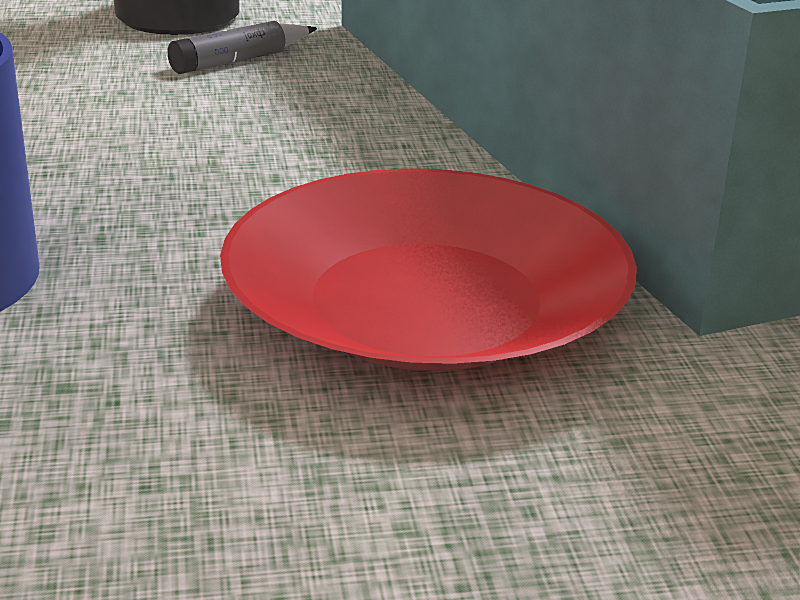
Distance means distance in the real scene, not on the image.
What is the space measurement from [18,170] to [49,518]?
0.15m

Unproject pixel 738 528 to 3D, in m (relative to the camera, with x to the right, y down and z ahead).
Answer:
(0.098, 0.066, 0.376)

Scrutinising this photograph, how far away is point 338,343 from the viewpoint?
1.406ft

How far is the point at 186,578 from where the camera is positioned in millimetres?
351

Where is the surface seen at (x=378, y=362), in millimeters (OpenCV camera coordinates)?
(-7, 21, 443)

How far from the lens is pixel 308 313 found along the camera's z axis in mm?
464

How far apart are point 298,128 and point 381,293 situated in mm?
175

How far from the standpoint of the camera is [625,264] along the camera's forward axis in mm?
470

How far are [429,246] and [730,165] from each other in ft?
0.43

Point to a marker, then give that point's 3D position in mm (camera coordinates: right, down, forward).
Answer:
(233,45), at (-90, -138, 699)

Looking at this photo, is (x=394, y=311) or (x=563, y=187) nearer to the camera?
(x=394, y=311)

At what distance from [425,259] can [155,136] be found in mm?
179

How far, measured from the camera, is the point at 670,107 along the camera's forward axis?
463mm

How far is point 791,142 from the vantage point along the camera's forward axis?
44.3 cm

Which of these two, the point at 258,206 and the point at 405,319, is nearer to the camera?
the point at 405,319

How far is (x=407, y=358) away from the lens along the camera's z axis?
41.0 cm

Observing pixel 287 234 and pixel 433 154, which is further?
pixel 433 154

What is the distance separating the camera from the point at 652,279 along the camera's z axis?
0.49m
